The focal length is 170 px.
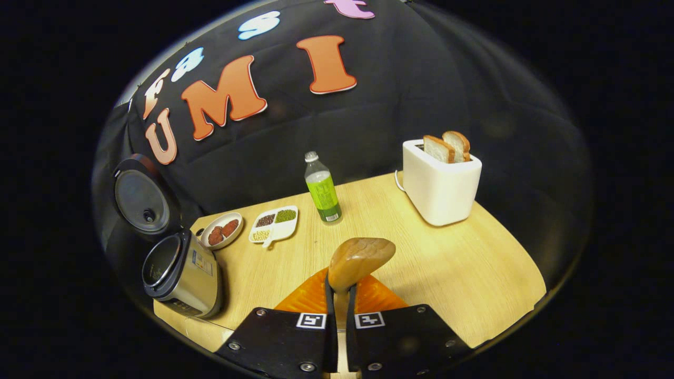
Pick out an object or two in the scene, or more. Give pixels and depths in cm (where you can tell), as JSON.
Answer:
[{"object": "pale wooden tabletop", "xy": [474, 273]}, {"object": "white toaster", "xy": [440, 181], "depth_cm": 25.8}, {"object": "light brown wooden spoon", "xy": [362, 257], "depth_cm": 8.9}, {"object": "green label", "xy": [322, 188], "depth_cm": 37.6}]

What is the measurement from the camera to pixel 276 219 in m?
0.490

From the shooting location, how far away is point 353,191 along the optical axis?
56.5 cm

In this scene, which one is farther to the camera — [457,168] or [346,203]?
[346,203]

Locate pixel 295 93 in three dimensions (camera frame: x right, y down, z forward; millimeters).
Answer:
(-141, -378, 456)

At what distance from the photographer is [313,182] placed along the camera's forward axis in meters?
0.370

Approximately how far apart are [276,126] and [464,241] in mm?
661

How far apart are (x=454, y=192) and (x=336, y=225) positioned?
0.294 m

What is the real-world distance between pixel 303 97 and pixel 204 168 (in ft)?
1.771

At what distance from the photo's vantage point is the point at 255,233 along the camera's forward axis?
45.1cm

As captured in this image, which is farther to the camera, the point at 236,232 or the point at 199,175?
the point at 199,175

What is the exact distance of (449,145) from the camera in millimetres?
249

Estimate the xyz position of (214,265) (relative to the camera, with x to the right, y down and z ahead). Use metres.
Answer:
(-0.295, 0.195, 0.287)

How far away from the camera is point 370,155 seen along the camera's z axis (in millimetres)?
609

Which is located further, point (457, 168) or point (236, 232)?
point (236, 232)

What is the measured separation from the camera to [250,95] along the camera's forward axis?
0.426 m

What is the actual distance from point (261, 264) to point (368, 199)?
363 millimetres

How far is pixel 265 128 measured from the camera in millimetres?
510
